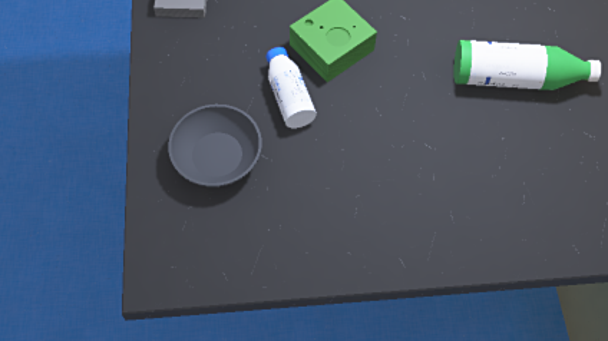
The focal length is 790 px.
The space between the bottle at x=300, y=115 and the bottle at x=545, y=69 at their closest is 8.2 inches.
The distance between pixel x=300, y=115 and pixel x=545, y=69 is 13.7 inches.
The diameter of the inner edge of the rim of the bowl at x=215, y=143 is 4.7 inches.
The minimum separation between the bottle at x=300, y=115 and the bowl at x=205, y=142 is 1.6 inches.
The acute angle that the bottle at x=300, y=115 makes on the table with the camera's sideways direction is 72 degrees.
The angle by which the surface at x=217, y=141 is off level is 0 degrees.
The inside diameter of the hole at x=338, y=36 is 1.4 inches.
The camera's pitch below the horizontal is 63 degrees.
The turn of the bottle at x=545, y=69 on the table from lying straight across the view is 4 degrees.
